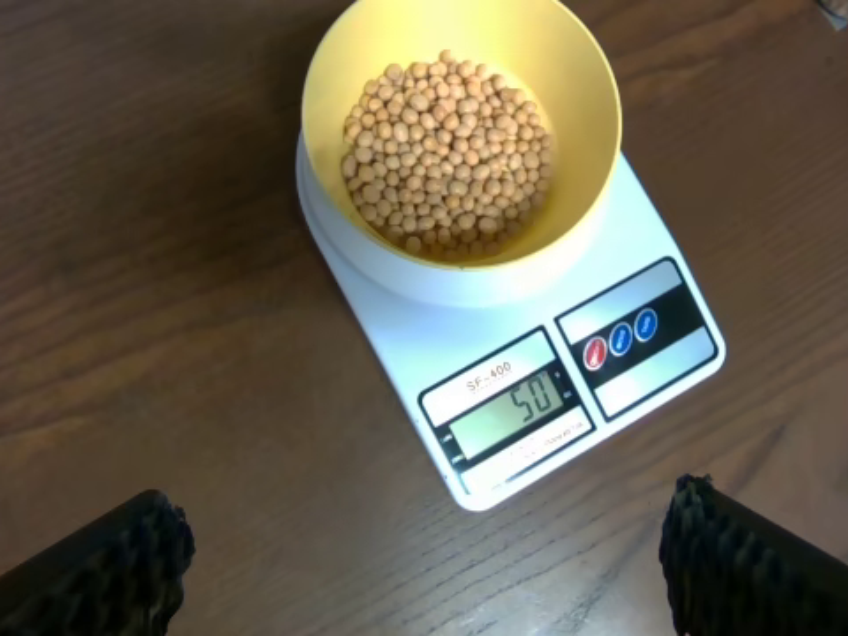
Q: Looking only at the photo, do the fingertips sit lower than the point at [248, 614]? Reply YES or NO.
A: NO.
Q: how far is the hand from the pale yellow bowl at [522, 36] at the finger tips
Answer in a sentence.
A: The gap is 21.1 centimeters.
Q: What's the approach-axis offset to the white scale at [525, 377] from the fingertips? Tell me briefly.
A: 15.4 centimeters forward.
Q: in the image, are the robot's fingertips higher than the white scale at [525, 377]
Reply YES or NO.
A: NO.
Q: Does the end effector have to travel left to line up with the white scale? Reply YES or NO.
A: NO
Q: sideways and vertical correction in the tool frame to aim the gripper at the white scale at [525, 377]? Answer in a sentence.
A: Go 4.5 centimeters right and 6.7 centimeters down.
